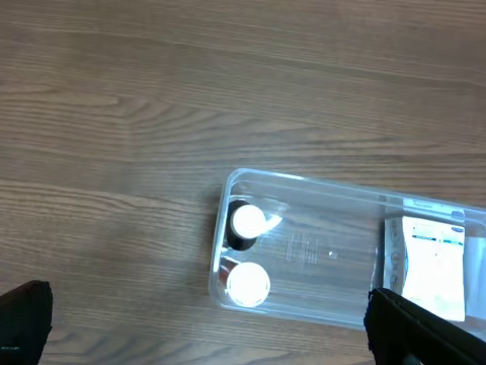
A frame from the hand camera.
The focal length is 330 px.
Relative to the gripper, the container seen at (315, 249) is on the right.
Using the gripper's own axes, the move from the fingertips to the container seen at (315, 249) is 135 millimetres right, 183 millimetres down and 261 millimetres forward.
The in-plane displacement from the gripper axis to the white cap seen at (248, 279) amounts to 33 millimetres right and 107 millimetres down.
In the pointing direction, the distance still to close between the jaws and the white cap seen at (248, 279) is 125 millimetres.
